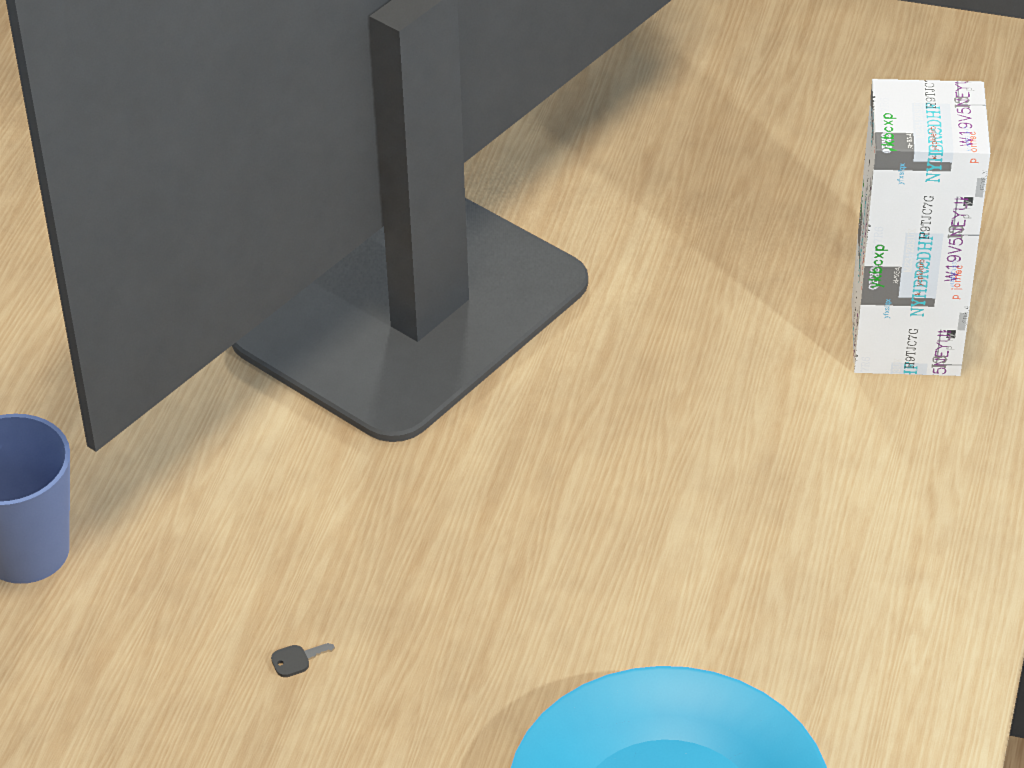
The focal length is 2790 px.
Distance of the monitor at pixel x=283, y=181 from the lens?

~6ft

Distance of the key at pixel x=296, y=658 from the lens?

~6ft

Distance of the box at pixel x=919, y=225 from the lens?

~6ft

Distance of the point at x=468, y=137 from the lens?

~6ft

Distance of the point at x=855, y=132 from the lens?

~7ft

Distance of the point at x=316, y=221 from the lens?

~6ft

